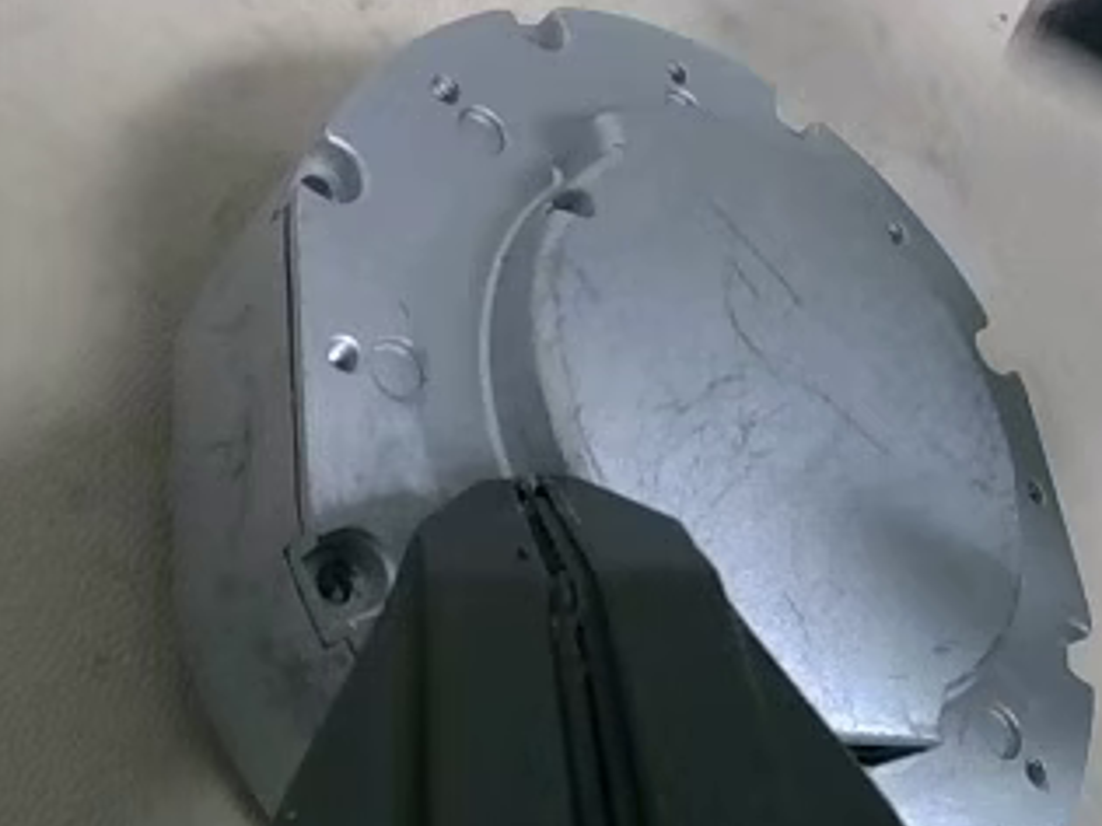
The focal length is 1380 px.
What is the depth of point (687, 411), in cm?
11.6
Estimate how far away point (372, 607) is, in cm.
10.2
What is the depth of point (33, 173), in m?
0.135
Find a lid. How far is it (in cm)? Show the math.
Position in the image: (750, 351)
Edges: (177, 370), (1066, 523)
Size in the image = sqrt((1066 - 177)^2 + (523 - 370)^2) = 902 px
Actual size ≈ 8.8 cm
Depth = focal length * actual size / size in the image = 1380 * 8.8 / 902 = 13.5 cm
